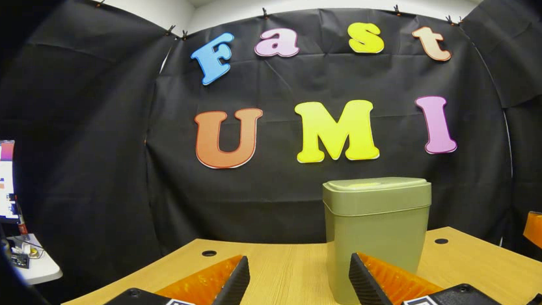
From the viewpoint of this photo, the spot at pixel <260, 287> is 37.4cm away.
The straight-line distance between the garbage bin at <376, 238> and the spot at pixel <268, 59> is 91.3cm.
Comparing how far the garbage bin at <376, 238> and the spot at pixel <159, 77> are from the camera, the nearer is the garbage bin at <376, 238>.
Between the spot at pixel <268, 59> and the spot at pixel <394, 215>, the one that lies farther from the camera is the spot at pixel <268, 59>.
